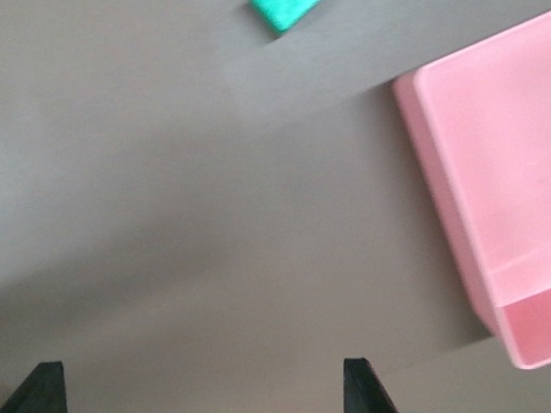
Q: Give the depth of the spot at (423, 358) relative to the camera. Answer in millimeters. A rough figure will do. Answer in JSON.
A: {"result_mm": 600}
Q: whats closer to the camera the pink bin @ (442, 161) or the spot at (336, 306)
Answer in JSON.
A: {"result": "pink bin @ (442, 161)"}
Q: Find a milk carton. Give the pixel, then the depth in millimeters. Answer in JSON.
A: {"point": null, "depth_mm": null}
